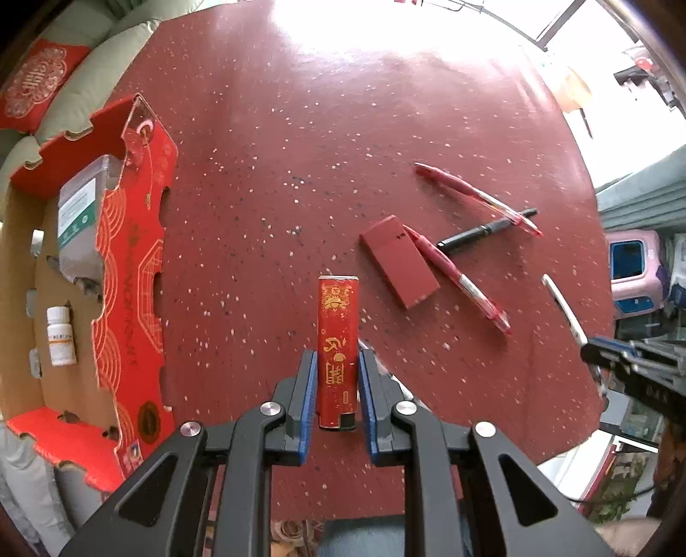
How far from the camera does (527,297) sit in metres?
0.215

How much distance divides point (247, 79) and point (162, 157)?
132 mm

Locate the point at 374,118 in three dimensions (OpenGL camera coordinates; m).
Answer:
(0.034, 0.165, -0.210)

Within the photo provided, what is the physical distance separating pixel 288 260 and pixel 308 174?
7.4 centimetres

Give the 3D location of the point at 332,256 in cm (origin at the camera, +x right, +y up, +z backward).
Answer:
(-0.4, 2.7, -19.7)

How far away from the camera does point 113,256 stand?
112 millimetres

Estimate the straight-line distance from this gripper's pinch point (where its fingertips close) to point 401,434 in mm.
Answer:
63

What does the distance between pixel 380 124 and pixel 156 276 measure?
0.240 meters

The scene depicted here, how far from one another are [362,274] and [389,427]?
0.138 m

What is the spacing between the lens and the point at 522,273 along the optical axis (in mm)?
215

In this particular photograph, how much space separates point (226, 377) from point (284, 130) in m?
0.214

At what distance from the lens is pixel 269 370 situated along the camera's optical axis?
0.187 meters

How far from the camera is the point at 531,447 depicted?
20.8 cm

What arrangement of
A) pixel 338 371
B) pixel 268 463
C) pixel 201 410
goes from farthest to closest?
pixel 201 410 > pixel 338 371 > pixel 268 463

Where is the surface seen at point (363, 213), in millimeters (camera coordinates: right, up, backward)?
(21, 62, -202)

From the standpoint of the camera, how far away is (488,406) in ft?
0.668

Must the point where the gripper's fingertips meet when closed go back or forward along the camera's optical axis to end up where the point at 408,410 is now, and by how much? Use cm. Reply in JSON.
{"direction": "back", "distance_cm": 5.4}

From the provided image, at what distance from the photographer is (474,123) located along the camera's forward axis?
0.223 metres

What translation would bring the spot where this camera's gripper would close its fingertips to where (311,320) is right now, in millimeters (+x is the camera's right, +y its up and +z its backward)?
(-19, 14, -62)

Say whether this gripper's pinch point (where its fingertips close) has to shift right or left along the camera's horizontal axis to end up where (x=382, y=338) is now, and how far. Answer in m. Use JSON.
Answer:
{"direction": "right", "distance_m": 0.034}

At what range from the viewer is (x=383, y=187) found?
0.205 m

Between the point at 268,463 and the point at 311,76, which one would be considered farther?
the point at 311,76

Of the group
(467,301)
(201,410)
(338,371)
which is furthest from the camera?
(467,301)

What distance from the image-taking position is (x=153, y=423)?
5.35 inches

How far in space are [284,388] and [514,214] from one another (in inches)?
9.69

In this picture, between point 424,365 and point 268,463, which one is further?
point 424,365

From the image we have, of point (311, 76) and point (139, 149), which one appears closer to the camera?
point (139, 149)
